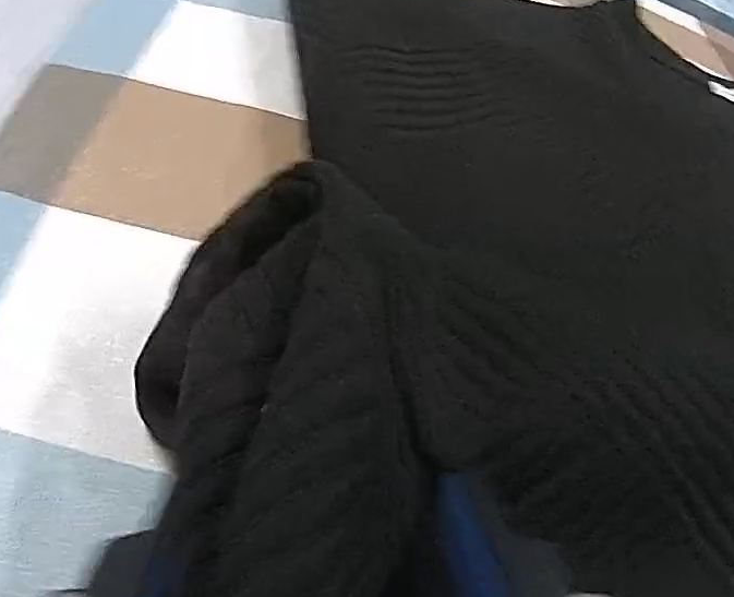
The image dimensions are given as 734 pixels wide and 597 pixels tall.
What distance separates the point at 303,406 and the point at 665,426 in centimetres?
9.1

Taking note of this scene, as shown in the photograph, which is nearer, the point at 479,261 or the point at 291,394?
the point at 291,394

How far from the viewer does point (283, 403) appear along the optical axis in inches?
4.78

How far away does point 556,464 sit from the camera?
14.1 centimetres

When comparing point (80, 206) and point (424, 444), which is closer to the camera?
point (424, 444)

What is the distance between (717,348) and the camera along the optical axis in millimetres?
194

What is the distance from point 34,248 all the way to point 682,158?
25.4 cm

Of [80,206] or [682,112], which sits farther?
[682,112]

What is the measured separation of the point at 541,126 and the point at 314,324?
0.497 ft

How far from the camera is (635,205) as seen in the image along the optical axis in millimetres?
231

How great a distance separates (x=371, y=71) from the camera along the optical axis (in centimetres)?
23.6

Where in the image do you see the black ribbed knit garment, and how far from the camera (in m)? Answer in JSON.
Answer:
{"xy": [652, 233], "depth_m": 0.223}

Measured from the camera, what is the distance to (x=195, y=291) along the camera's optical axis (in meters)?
0.150

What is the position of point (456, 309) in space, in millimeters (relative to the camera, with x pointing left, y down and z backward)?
(-21, 2, -159)

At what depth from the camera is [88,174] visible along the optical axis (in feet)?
0.592

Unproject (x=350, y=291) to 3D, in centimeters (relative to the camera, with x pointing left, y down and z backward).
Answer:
(0.3, -0.1, -14.2)

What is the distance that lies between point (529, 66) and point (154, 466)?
22.2 cm

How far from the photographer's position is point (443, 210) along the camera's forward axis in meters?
0.203
